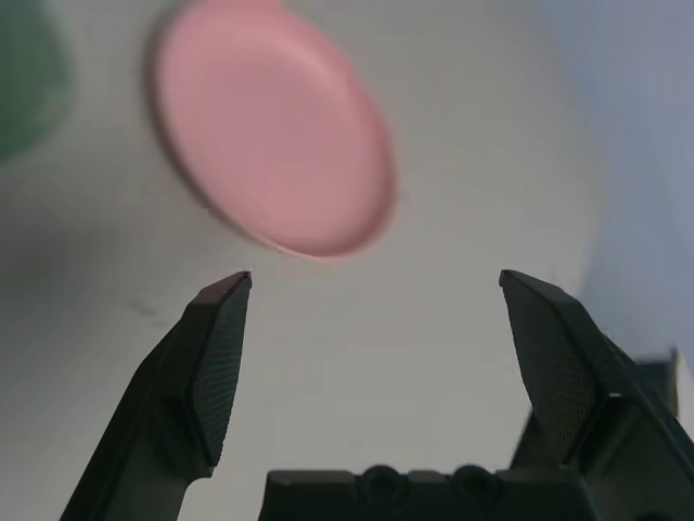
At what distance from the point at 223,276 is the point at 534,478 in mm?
213

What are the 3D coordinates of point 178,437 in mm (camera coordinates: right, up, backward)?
(-32, -35, -83)

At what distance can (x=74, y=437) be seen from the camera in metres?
0.187

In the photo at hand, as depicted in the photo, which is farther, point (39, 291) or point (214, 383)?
point (39, 291)

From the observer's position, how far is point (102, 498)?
6.1 cm

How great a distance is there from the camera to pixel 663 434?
0.224ft

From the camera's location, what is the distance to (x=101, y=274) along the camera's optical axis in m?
0.208

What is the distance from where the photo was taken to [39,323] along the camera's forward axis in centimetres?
18.7

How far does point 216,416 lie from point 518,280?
83mm

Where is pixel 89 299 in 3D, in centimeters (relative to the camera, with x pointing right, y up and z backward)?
(-12.0, -1.9, -20.3)

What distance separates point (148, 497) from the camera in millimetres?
73

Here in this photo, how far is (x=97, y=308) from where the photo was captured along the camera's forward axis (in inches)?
8.02

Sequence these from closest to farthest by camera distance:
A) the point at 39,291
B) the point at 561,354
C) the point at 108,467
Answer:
1. the point at 108,467
2. the point at 561,354
3. the point at 39,291

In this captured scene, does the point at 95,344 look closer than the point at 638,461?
No

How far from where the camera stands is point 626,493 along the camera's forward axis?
0.074 m

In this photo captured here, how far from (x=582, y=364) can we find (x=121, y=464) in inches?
3.32

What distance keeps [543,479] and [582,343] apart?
0.035 m

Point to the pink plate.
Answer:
(272, 142)
